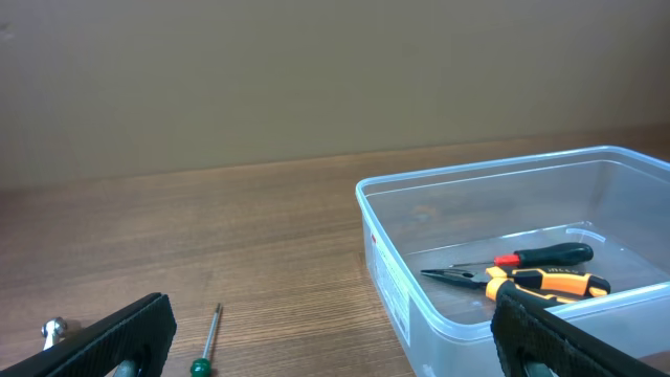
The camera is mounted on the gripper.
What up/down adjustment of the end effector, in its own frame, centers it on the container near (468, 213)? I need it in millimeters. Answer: Down 115 mm
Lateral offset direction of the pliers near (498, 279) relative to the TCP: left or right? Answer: Right
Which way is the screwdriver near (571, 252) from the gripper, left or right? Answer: Right
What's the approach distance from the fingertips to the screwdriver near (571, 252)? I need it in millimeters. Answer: 207 mm
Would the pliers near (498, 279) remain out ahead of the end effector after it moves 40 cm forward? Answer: No
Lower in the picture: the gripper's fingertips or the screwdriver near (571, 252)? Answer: The gripper's fingertips
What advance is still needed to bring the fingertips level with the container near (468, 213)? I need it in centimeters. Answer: 25.3 cm
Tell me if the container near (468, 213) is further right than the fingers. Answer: Yes
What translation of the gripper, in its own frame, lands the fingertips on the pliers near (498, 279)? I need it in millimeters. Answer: Right 151 mm, down 140 mm, forward 174 mm
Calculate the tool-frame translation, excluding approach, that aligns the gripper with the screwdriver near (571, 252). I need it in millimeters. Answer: Right 237 mm, down 134 mm
